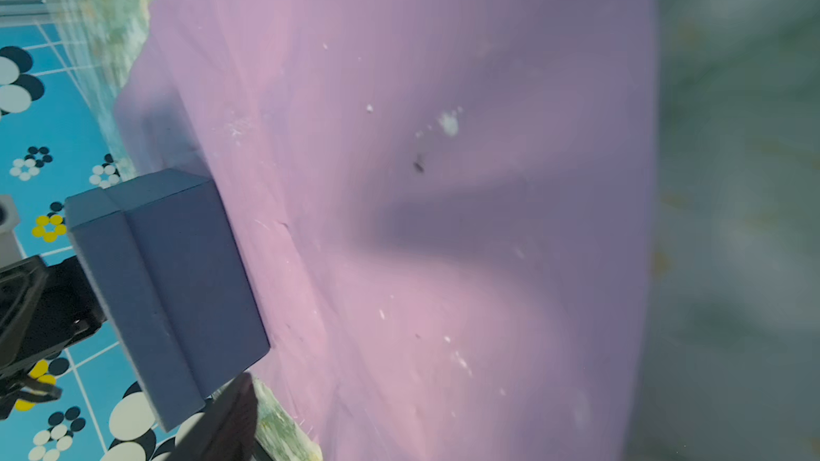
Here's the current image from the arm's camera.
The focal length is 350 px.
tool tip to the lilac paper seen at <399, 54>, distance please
About 81 millimeters.
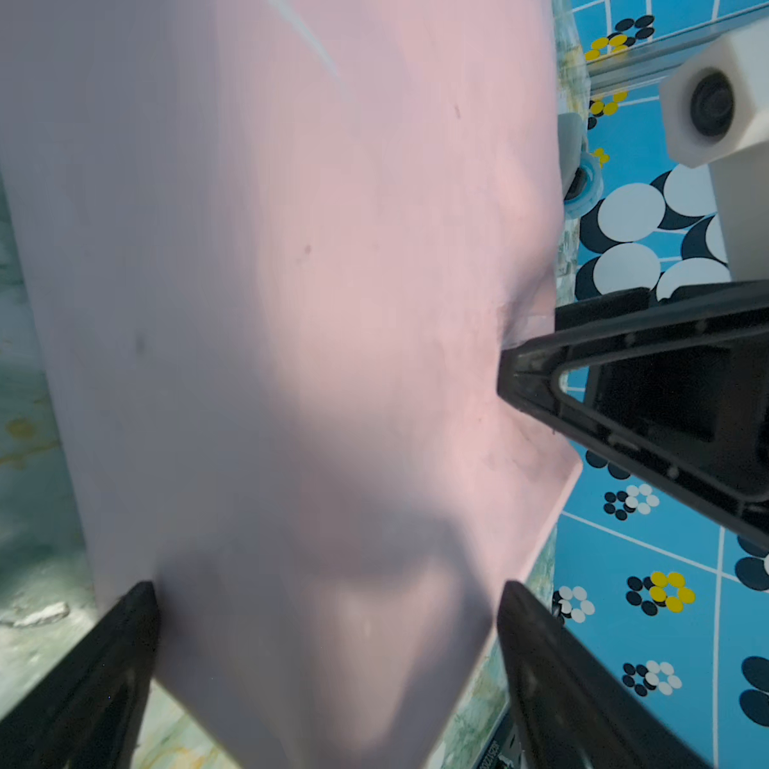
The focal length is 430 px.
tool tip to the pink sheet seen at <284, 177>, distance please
About 82 millimeters.
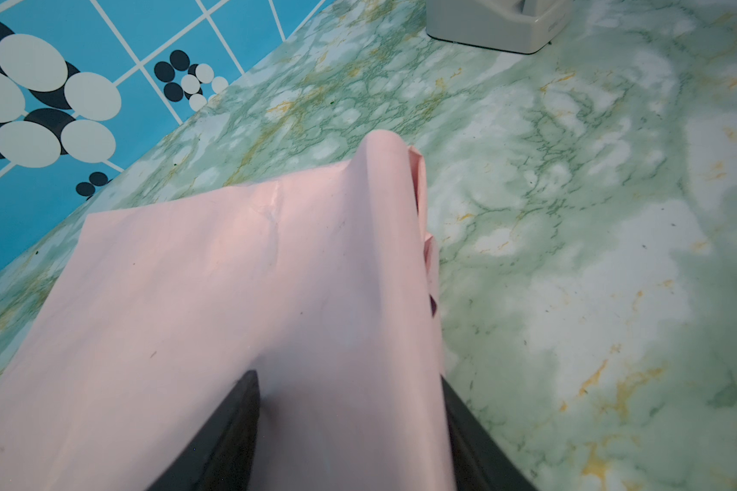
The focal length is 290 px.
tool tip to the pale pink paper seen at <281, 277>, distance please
About 43 millimeters.
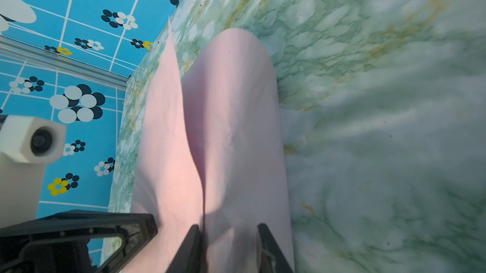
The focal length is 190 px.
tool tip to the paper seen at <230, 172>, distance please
About 28 millimeters.
